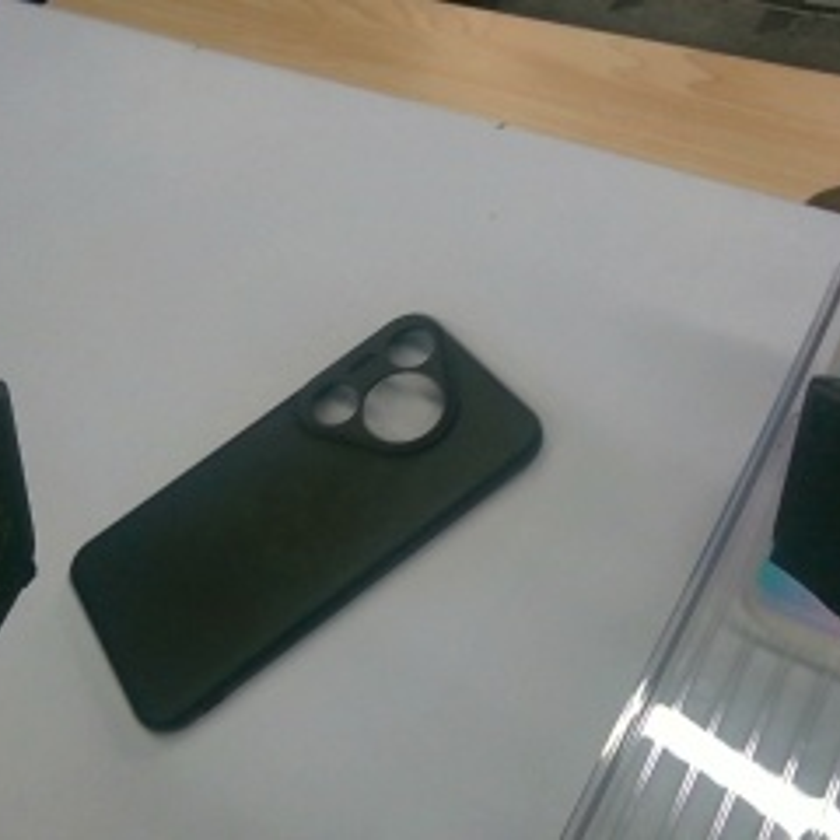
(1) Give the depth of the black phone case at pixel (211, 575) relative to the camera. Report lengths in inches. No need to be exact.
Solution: The camera is 10 inches from the black phone case at pixel (211, 575).
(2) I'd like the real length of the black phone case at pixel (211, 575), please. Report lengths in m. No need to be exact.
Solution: It's about 0.16 metres long.
